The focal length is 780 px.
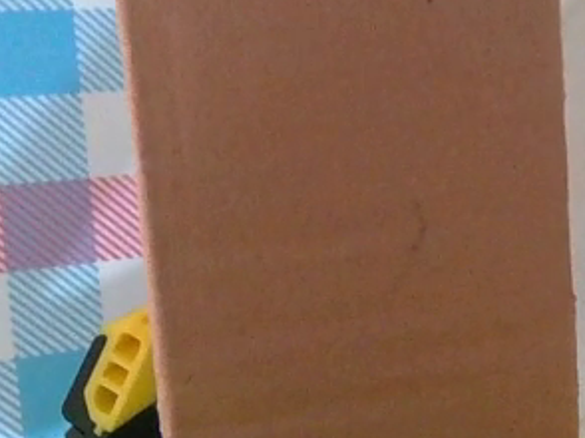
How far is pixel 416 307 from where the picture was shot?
0.077 m

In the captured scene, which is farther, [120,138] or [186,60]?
[120,138]

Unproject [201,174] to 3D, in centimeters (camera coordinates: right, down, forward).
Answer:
(-0.8, -0.4, 7.5)

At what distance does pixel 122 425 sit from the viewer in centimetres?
33.3

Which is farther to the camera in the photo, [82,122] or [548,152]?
[82,122]

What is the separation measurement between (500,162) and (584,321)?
34.6 cm

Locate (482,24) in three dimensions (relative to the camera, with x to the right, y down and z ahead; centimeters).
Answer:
(1.8, -1.9, 7.3)

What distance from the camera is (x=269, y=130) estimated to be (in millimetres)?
74

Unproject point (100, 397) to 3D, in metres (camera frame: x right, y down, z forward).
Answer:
(-0.077, 0.072, 0.331)

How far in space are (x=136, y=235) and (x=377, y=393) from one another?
781 mm

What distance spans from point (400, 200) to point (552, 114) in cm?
1.7

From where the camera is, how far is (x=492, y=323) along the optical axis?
0.077 meters

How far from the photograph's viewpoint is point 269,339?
0.252 ft

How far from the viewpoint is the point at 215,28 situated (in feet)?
0.238

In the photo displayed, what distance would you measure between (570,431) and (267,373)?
1.25 inches

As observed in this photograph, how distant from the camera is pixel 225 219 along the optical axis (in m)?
0.075

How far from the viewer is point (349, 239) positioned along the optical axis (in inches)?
2.98

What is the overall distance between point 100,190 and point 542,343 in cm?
78.7

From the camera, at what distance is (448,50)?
0.073 m

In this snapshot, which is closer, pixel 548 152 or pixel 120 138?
pixel 548 152

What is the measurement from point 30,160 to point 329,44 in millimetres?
790
